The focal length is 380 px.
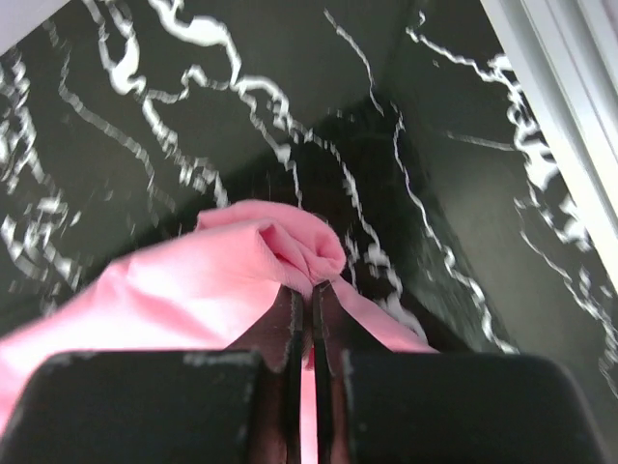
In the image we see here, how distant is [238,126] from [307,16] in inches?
2.37

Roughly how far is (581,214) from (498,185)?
0.041m

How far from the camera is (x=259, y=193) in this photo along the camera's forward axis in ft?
0.639

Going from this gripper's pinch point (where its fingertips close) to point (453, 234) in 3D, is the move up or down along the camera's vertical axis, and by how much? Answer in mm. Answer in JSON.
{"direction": "up", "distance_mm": 20}

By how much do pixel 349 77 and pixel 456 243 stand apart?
0.314 feet

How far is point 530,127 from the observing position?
0.570 feet

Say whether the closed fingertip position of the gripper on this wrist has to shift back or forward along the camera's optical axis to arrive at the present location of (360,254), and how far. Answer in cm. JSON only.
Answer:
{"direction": "forward", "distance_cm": 4.5}

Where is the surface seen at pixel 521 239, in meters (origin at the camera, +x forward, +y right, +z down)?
(0.184, 0.102, 0.002)

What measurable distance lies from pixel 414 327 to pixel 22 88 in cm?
24.3

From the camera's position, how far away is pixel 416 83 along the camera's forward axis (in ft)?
0.577

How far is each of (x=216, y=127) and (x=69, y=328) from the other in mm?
129

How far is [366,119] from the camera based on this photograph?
0.182m

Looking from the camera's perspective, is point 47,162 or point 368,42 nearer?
point 368,42

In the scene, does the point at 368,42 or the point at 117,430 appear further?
the point at 368,42

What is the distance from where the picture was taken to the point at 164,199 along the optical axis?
0.660 feet

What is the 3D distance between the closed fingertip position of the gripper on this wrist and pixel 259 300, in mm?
27

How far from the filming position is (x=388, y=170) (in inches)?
7.29

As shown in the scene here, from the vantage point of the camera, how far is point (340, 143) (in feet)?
0.608

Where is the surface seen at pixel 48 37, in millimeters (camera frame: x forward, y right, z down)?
(192, -136, -102)

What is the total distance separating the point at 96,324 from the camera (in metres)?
0.188

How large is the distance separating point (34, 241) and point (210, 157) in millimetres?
119

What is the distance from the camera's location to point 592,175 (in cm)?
17.4

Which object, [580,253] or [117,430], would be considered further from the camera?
[580,253]

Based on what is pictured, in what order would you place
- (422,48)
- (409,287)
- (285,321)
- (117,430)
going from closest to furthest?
(117,430)
(285,321)
(422,48)
(409,287)

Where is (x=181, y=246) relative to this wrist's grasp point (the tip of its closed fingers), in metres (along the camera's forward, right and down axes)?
(0.024, -0.059, -0.015)

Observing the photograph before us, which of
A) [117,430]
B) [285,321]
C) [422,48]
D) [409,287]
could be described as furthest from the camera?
[409,287]

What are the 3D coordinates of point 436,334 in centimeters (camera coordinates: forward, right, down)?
(19.8, 6.5, 5.2)
